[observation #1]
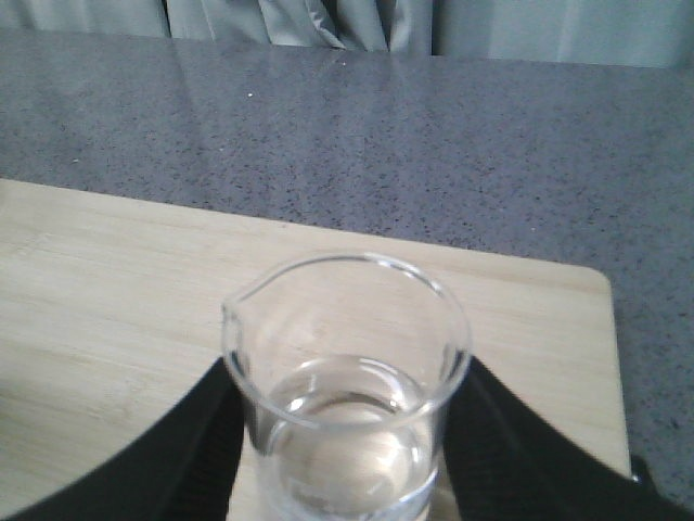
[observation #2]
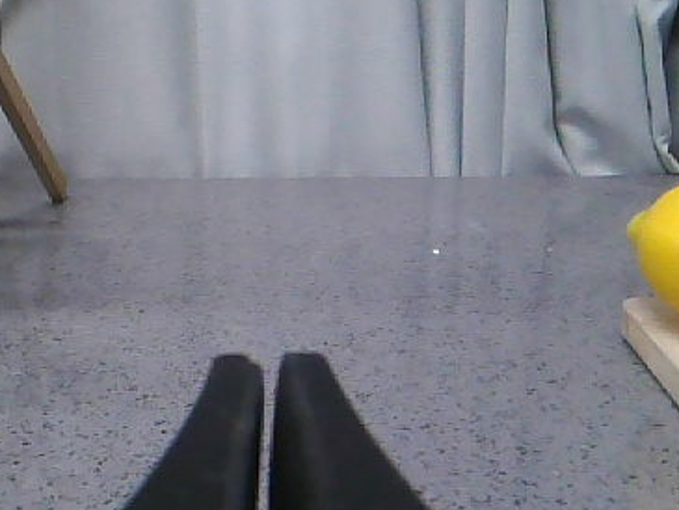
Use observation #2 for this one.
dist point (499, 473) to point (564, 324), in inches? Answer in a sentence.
The segment joining point (499, 473) and point (564, 324) has a length of 6.0 inches.

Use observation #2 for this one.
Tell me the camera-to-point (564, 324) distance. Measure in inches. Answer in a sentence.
The distance between the lens and point (564, 324) is 19.0 inches.

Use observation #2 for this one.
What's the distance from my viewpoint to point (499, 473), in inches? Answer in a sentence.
Point (499, 473) lies at roughly 13.7 inches from the camera.

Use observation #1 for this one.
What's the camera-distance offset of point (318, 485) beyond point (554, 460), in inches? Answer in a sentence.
The depth of point (318, 485) exceeds that of point (554, 460) by 1.3 inches.

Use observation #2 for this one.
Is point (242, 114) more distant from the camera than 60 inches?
No

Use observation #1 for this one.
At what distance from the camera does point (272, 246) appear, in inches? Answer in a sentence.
Point (272, 246) sits 9.1 inches from the camera.

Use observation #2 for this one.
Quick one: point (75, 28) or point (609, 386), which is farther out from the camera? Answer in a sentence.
Of point (609, 386) and point (75, 28), the camera is farther from point (75, 28).

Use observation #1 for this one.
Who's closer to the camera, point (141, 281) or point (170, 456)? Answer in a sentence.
Checking point (141, 281) against point (170, 456), the one with less depth is point (170, 456).

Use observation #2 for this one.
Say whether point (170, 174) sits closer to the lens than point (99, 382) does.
No

